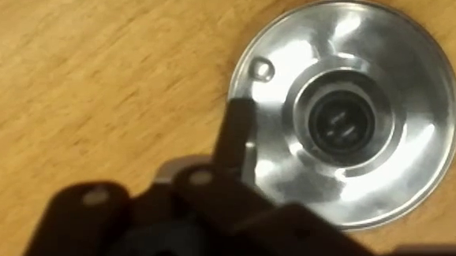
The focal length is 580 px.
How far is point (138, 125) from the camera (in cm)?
24.6
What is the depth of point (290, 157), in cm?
23.2
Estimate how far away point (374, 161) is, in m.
0.231
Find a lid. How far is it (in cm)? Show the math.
Location: (343, 74)
Endpoints: (317, 2), (381, 223)
Size in pixels = √((381 − 317)² + (223 − 2)²) = 230 px
Real size ≈ 9.4 cm
Distance from the camera = focal length × real size / size in pixels = 580 × 9.4 / 230 = 23.7 cm
